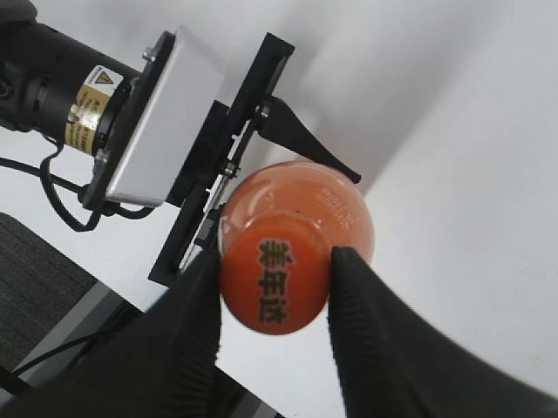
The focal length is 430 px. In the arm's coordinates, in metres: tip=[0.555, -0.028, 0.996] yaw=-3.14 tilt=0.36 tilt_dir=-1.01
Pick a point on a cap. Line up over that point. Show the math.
Cap: at (275, 282)
Going straight down, the gripper lands at: (276, 282)
Offset right in the image ≈ 0.002 m
Offset up in the image ≈ 0.004 m
Image right, in the arm's axes = (cos(yaw), sin(yaw)) = (cos(-3.14), sin(-3.14)) = (-1.000, -0.002)
Image up, in the arm's axes = (-sin(yaw), cos(yaw)) = (0.002, -1.000)
Move = offset right × image right + offset up × image up = 0.002 × (-1.000, -0.002) + 0.004 × (0.002, -1.000) = (-0.002, -0.004) m
Target = tip + move = (0.555, -0.028) + (-0.002, -0.004) = (0.553, -0.032) m
Length of the move = √((-0.002)² + (-0.004)²) = 0.004 m
Lined up already (within 0.02 m)? 0.004 < 0.02, so yes
